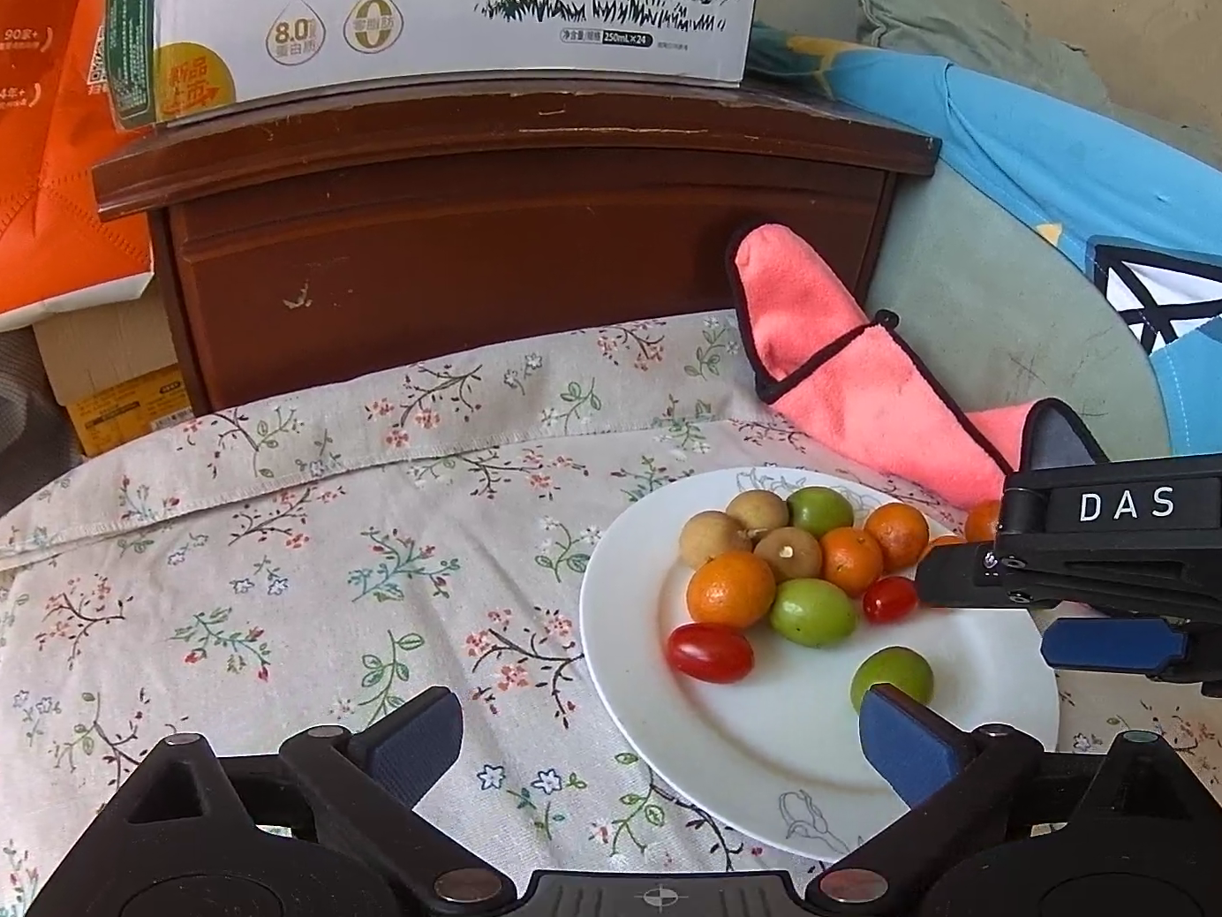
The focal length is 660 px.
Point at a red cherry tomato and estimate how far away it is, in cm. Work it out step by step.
Pixel: (704, 651)
Opposite edges: (666, 646), (753, 660)
Apparent size = sqrt((753 - 666)**2 + (660 - 646)**2) = 88 px
Actual size ~ 3.2 cm
Distance = focal length * actual size / apparent size = 660 * 3.2 / 88 = 24.0 cm
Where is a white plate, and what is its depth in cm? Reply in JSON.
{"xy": [767, 755], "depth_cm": 21.2}
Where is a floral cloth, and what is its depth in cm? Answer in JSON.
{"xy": [247, 576], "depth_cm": 24.8}
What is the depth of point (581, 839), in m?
0.192
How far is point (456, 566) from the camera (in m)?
0.266
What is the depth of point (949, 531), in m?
0.315
